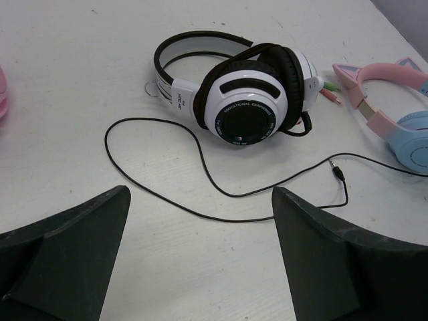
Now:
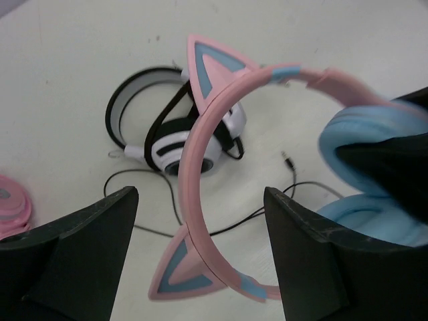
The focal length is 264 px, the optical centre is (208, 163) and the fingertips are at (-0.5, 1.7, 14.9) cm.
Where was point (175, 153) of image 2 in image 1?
[246, 91]
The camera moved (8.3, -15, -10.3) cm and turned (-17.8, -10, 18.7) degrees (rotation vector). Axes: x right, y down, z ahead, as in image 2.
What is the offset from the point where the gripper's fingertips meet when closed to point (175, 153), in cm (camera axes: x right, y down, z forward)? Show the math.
Match in image 1: (246, 91)
Lens distortion: small
Without the rotation = (246, 91) rotated by (17.8, 10, -18.7) degrees = (259, -32)
Disparity in y = -32 − 153 = -185 px
Pixels from centre = -32 − 163 = -195 px
Depth = (focal length × move down − pixels from centre × move ahead) ÷ disparity = (264 × (-15) − (-195) × (-10.3)) ÷ (-185) = (-3960 − 2008.5) ÷ (-185) = -5968.5 ÷ (-185) = 32.3 cm
Right of the camera = (x − centre x) × depth ÷ focal length = (175 − 208) × 32.3 ÷ 264 = -4.0 cm
Down from the camera = (y − centre y) × depth ÷ focal length = (153 − 163) × 32.3 ÷ 264 = -1.2 cm
Offset = (right, down, depth) − fingertips = (-4.0, -1.2, 32.3) − (-0.5, 1.7, 14.9) = (-3.5, -2.9, 17.4) cm
Would the fingertips close on that exact spot? no
